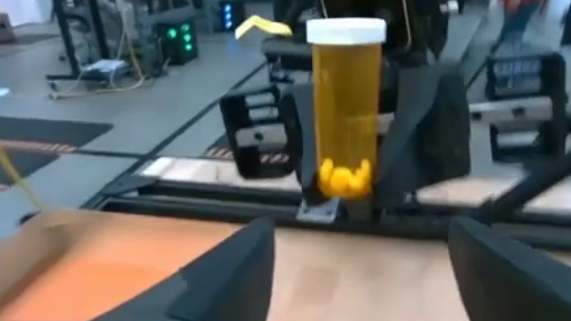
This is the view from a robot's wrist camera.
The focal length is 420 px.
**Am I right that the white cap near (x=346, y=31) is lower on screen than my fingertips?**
No.

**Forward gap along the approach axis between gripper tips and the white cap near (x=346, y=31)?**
Roughly 0.045 metres.

